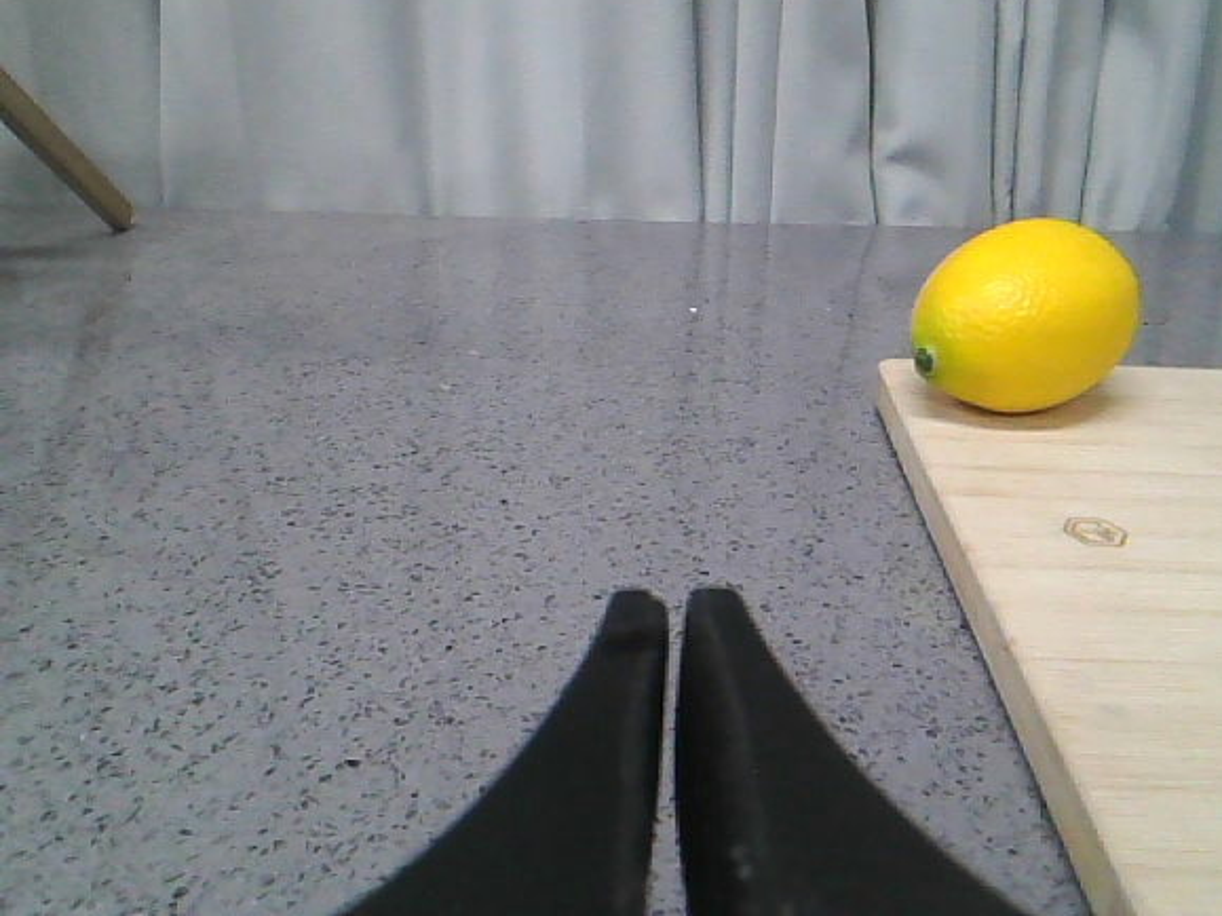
I'd like to know the width of the lemon.
0.078 metres.

